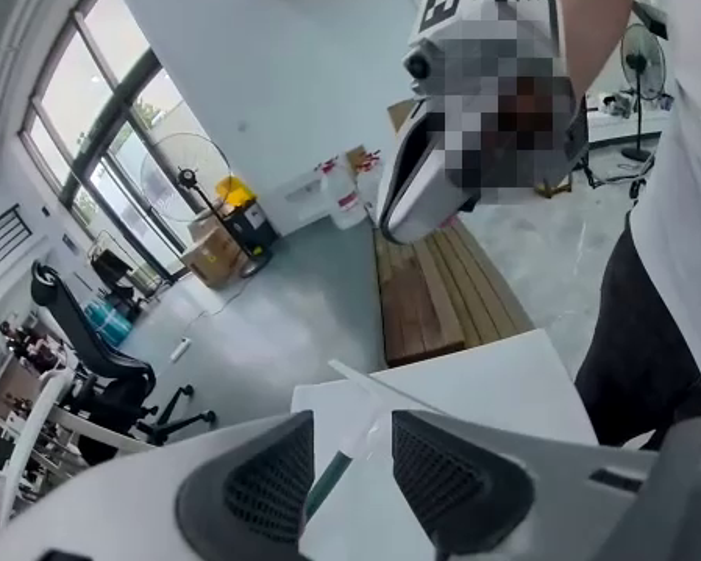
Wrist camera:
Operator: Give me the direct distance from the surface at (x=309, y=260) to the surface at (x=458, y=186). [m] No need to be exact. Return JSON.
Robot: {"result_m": 1.8}
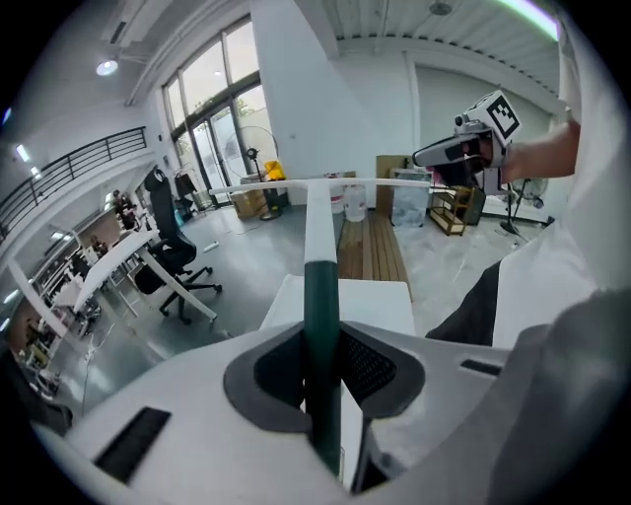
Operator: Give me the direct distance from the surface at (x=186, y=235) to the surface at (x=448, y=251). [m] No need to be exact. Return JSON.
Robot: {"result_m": 4.4}
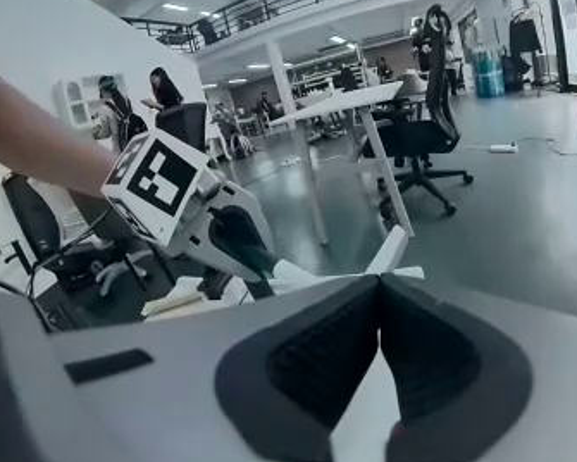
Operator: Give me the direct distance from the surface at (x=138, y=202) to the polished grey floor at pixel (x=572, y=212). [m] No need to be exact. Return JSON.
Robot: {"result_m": 1.5}
